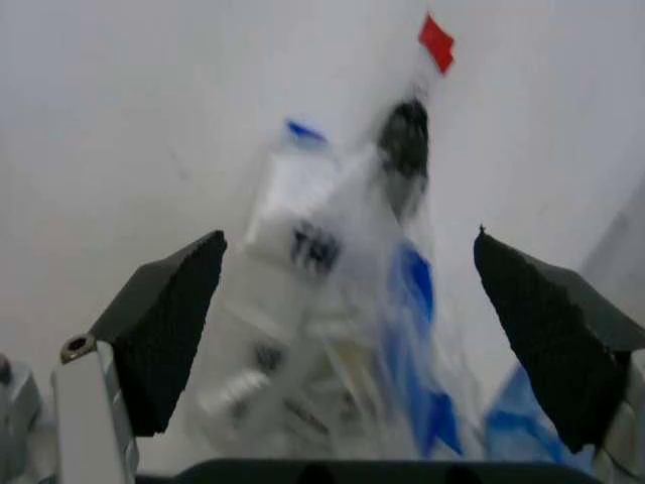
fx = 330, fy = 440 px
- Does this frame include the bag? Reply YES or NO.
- YES
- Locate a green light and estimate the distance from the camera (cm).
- I'd need a view that shows the green light, and this one doesn't.
